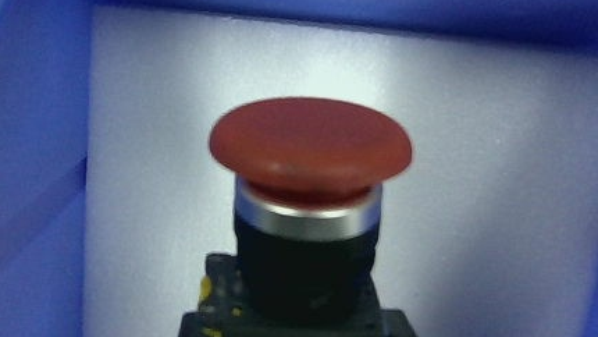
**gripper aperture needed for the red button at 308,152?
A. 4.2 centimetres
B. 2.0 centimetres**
A. 4.2 centimetres

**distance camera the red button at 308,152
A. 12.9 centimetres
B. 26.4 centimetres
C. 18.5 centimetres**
A. 12.9 centimetres

